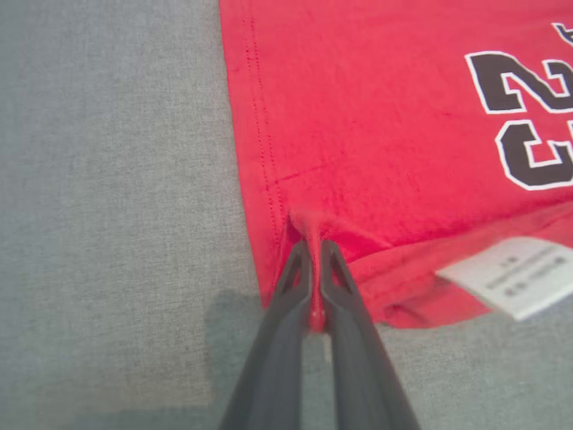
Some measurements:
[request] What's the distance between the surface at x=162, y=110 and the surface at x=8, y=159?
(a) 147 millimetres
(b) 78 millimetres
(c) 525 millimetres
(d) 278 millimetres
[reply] (b)
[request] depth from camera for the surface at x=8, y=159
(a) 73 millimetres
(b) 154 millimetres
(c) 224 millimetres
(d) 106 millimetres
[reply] (b)
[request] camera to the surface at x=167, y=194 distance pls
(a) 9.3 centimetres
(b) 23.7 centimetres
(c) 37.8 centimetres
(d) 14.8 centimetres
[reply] (d)
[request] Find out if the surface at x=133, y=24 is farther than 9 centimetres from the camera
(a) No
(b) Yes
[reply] (b)
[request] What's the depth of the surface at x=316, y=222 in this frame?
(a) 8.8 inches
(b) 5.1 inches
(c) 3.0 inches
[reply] (b)
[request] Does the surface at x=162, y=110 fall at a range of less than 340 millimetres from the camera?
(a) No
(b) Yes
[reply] (b)
